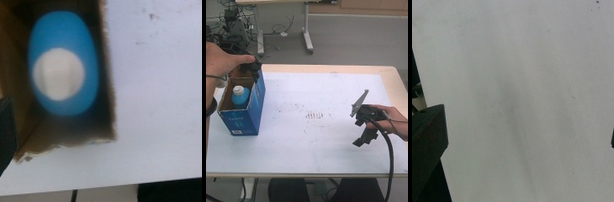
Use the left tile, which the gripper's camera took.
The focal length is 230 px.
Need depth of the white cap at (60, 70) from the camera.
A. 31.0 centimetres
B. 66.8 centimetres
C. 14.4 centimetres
C
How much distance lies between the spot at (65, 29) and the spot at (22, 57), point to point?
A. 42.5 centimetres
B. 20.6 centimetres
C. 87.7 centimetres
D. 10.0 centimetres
D
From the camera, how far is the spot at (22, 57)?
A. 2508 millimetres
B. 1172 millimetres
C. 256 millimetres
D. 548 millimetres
C
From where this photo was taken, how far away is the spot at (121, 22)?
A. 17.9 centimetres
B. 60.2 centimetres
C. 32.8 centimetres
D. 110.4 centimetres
C
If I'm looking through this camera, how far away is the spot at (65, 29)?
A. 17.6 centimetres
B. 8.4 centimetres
A
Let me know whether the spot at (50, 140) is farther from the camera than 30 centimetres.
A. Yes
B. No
B
